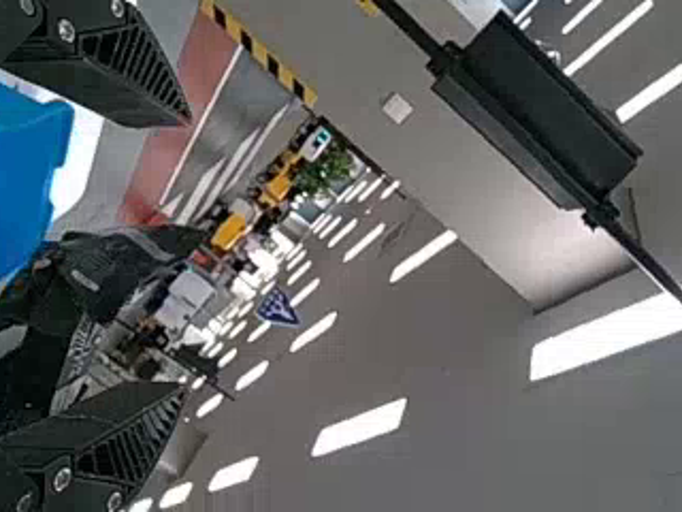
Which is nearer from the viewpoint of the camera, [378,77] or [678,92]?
[378,77]

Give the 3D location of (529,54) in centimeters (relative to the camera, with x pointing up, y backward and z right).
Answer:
(65.7, -146.9, 61.3)

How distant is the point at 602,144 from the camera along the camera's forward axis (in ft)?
5.04

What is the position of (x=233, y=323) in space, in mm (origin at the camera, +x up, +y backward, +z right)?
(-1426, -9869, -2276)

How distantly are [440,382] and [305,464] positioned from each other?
1562mm

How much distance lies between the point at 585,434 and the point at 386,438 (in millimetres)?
1587

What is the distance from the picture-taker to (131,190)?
3.83 metres

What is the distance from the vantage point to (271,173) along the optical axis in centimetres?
1068.6

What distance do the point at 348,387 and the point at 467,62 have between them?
11.448 ft

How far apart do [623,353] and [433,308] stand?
2120 millimetres

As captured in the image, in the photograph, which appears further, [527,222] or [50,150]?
[527,222]

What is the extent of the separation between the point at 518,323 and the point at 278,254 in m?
8.61

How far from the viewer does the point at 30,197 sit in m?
0.60

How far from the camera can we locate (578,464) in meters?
1.89

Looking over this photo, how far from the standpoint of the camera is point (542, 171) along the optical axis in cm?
164.7

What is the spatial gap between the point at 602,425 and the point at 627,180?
74.07 inches

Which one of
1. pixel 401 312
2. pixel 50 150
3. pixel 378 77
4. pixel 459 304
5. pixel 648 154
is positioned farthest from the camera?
pixel 401 312

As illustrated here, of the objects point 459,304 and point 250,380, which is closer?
point 459,304

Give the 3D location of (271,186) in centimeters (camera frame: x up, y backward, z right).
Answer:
(158.6, -1060.5, -157.6)

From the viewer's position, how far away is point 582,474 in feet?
6.03

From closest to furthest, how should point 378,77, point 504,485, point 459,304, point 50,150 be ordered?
1. point 50,150
2. point 504,485
3. point 378,77
4. point 459,304

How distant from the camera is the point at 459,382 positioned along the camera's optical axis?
303.3cm

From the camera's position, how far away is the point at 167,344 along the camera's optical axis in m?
8.71
